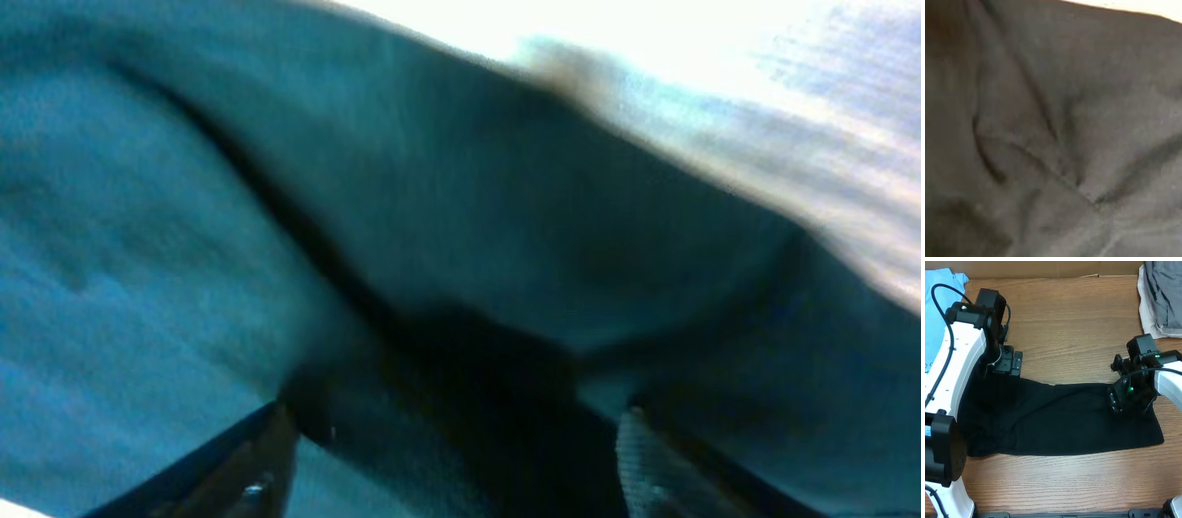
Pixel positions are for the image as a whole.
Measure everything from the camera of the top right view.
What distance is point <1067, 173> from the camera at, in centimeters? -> 23.5 cm
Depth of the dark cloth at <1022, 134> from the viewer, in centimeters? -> 22.0 cm
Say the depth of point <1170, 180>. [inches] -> 9.6 in
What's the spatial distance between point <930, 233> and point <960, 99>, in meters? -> 0.088 m
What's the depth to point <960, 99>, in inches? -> 8.0 in
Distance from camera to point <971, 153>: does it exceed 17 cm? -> yes
